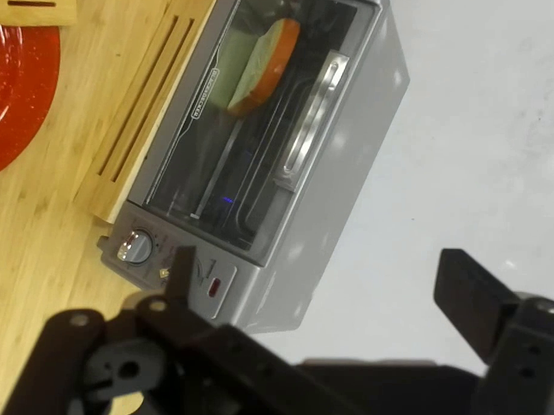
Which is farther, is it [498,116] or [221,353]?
[498,116]

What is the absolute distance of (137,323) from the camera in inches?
4.24

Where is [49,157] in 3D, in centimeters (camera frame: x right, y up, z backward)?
(-25.2, 5.5, -46.9)

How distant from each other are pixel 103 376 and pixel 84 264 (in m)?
0.515

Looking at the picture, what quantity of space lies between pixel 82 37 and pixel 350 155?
12.97 inches

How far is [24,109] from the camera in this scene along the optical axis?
406 millimetres

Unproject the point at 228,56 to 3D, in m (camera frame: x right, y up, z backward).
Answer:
(-0.057, 0.177, -0.516)

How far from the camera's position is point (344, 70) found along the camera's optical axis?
17.76 inches

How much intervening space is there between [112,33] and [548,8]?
0.711 metres

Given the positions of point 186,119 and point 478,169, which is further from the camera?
point 478,169

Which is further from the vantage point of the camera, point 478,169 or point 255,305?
point 478,169

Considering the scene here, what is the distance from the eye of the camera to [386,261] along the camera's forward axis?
835 millimetres

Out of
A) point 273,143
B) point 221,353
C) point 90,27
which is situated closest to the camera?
point 221,353

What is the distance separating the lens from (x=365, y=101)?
51.6 centimetres

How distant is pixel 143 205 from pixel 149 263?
6.4cm

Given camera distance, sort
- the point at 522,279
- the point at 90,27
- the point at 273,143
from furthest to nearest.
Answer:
the point at 522,279 → the point at 273,143 → the point at 90,27

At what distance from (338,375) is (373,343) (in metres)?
0.792

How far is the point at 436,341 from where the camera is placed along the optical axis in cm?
80.8

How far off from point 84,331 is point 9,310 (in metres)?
0.498

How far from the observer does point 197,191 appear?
0.582m

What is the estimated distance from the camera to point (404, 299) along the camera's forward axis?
82.4 centimetres

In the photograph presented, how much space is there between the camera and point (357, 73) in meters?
0.462

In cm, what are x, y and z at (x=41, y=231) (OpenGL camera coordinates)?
(-27.7, -2.9, -49.7)
